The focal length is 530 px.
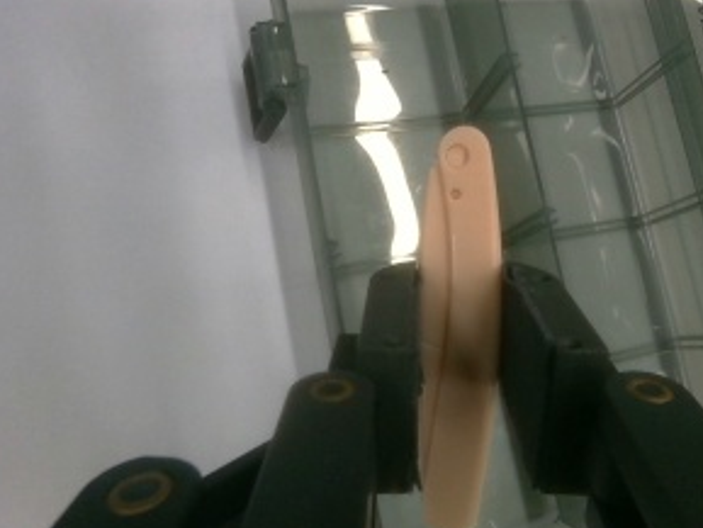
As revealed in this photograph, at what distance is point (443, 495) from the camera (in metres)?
0.09

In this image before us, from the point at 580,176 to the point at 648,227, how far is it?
33 mm

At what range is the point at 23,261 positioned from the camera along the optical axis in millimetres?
168

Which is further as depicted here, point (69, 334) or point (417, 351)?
point (69, 334)

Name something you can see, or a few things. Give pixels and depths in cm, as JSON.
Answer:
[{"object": "slim peach-coloured plastic strip", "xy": [458, 281], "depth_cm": 8.1}]

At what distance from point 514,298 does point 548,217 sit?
0.248ft

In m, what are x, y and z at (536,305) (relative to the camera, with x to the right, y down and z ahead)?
(0.027, 0.006, 0.075)

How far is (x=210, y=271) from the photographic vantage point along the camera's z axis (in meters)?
0.17

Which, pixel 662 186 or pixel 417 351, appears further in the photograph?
pixel 662 186

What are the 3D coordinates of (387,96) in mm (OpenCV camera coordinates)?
(13, -60, 188)

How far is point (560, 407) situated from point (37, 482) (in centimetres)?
15.3

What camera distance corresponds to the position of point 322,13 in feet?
0.62

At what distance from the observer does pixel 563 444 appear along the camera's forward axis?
7.0cm

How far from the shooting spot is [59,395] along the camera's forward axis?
163 millimetres

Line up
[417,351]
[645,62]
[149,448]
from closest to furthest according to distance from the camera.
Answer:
[417,351]
[149,448]
[645,62]

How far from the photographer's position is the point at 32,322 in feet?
0.54

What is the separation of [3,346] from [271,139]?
0.10 m

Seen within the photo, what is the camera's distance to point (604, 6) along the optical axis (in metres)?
0.20
